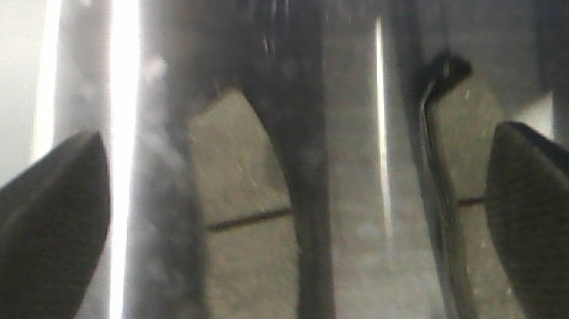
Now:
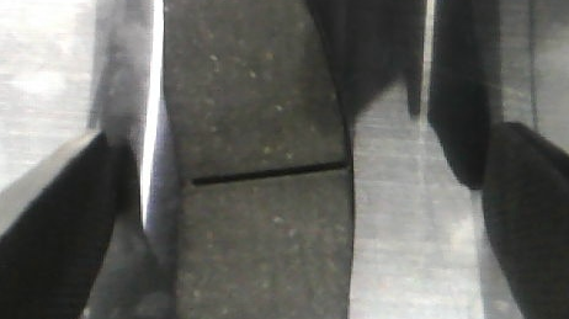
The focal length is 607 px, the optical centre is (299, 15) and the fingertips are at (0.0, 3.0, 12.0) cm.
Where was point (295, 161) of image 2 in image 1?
[265, 212]
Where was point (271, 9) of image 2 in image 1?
[246, 134]
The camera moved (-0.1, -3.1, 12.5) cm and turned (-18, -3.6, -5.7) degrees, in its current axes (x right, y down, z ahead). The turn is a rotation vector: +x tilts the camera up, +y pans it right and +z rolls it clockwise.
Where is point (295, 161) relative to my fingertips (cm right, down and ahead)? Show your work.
In image 1: (265, 212)
Lens distortion: small
With the camera's turn undone = (265, 212) rotated by (18, 3.6, 5.7) degrees = (295, 13)
Parallax in y = 13 - 161 = -148 px
Pixels from centre = 13 - 15 = -2 px
Depth = (focal length * move down - pixels from centre * move ahead) / parallax = (607 * (-3.1) - (-2) * 12.5) / (-148) = (-1881.7 - (-25)) / (-148) = -1856.7 / (-148) = 12.5 cm
Right of the camera = (x - centre x) * depth / focal length = (295 - 299) * 12.5 / 607 = -0.1 cm
Down from the camera = (y - centre y) * depth / focal length = (161 - 15) * 12.5 / 607 = 3.0 cm
From the fingertips = (right, down, depth) - fingertips = (-0.1, 3.0, 12.5) - (0.0, 3.0, 12.0) = (-0.1, 0.0, 0.5) cm
Between the fingers? maybe
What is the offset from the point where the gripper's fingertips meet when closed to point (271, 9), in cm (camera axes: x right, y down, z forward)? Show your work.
In image 1: (246, 134)
Lens distortion: small
With the camera's turn undone = (246, 134) rotated by (18, 3.6, 5.7) degrees = (283, -62)
Parallax in y = -62 - 9 = -71 px
Pixels from centre = -62 - 15 = -77 px
Depth = (focal length * move down - pixels from centre * move ahead) / parallax = (607 * (-3.1) - (-77) * 12.5) / (-71) = (-1881.7 - (-962.5)) / (-71) = -919.2 / (-71) = 12.9 cm
Right of the camera = (x - centre x) * depth / focal length = (271 - 299) * 12.9 / 607 = -0.6 cm
Down from the camera = (y - centre y) * depth / focal length = (9 - 15) * 12.9 / 607 = -0.1 cm
From the fingertips = (right, down, depth) - fingertips = (-0.6, -0.1, 12.9) - (0.0, 3.0, 12.0) = (-0.6, -3.1, 0.9) cm
Between the fingers? no
